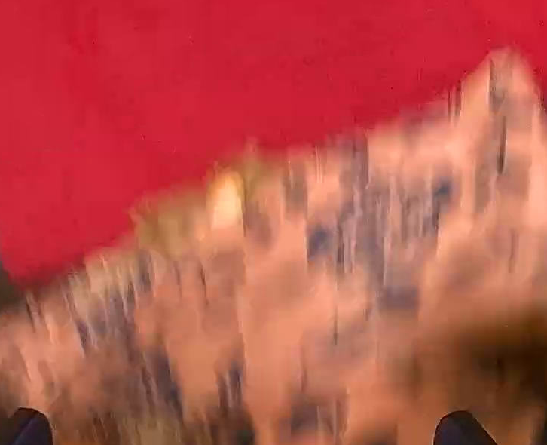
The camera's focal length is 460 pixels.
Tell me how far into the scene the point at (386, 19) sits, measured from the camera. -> The camera is 309 millimetres from the point at (386, 19).
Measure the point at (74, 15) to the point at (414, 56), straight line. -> 324 millimetres
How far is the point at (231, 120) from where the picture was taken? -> 373 millimetres or so.
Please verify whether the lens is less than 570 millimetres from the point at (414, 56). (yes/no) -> Yes
